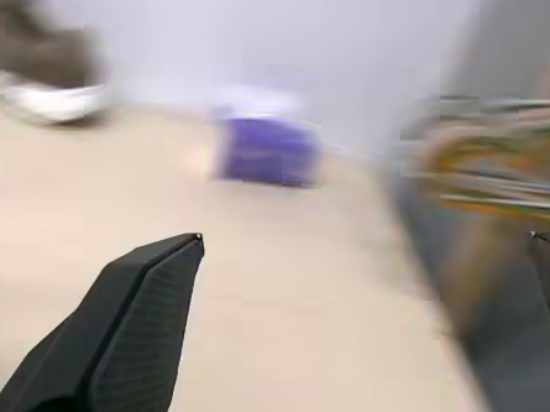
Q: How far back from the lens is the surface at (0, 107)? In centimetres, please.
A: about 59.3 cm
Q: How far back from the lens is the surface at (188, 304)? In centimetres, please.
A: about 9.9 cm
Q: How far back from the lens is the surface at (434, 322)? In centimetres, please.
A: about 43.3 cm
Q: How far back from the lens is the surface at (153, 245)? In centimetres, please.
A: about 9.5 cm
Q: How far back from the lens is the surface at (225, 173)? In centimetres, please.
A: about 61.1 cm
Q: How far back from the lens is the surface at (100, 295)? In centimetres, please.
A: about 7.5 cm
